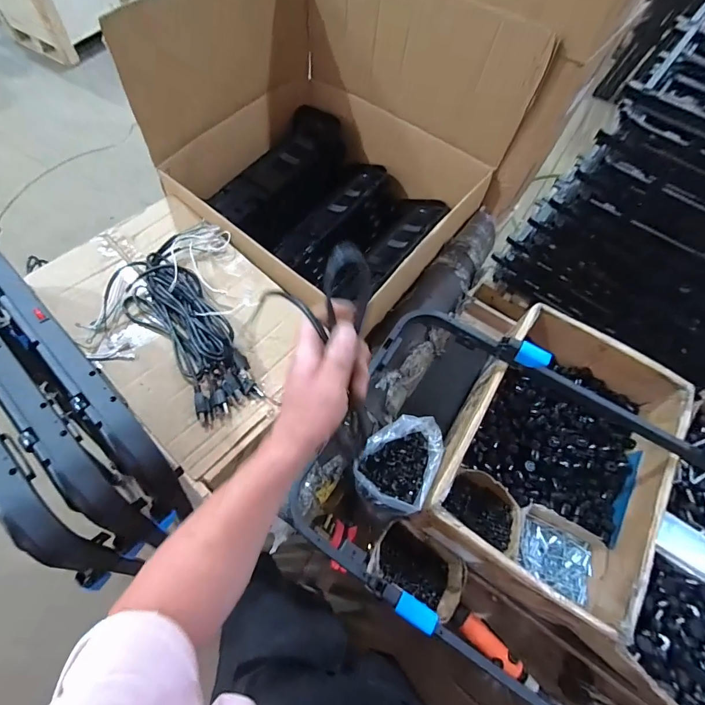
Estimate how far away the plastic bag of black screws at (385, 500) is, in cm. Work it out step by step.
Edges: (401, 415), (401, 517)
Actual size ~ 19.1 cm
Apparent size = 517 - 415 = 102 px
Focal length ~ 380 px
Depth = focal length * actual size / apparent size = 380 * 19.1 / 102 = 71.2 cm
